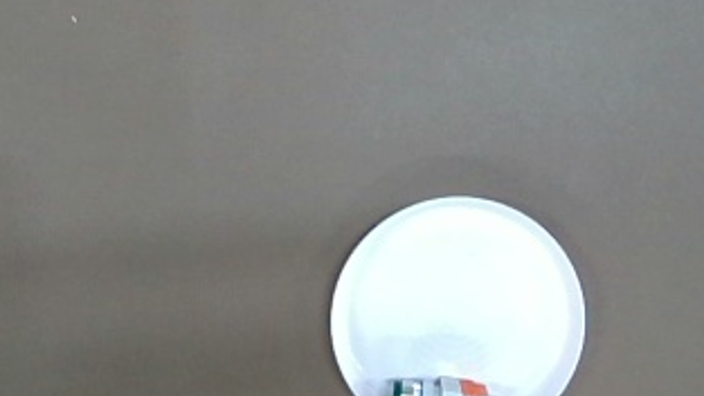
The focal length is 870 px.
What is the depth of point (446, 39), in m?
0.63
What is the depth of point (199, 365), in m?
0.66
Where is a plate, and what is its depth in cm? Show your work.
Pixel: (457, 289)
Edge pixels: (331, 320), (585, 320)
Span in pixels = 585 - 331 = 254 px
Real span ≈ 18.6 cm
Distance = focal length · real span / span in pixels = 870 · 18.6 / 254 = 63.7 cm
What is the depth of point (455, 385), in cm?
63.3
